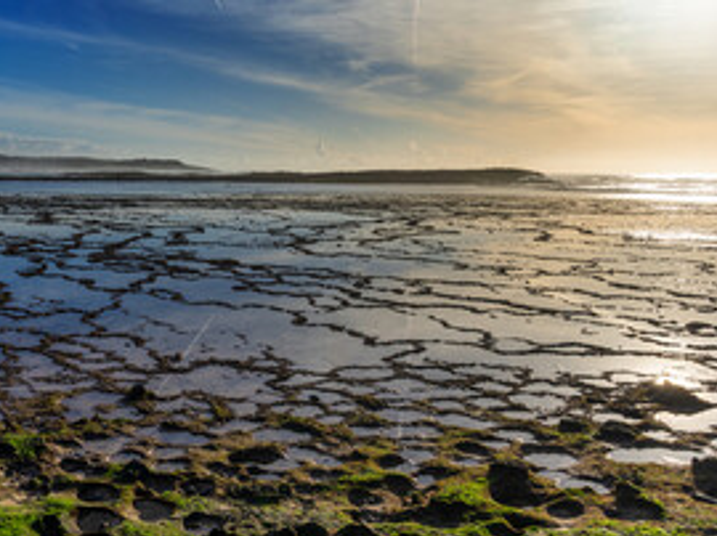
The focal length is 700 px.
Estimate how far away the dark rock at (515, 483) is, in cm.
430.9
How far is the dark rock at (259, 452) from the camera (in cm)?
476.2
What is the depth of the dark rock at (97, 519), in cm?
387.3
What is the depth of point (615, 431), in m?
5.27
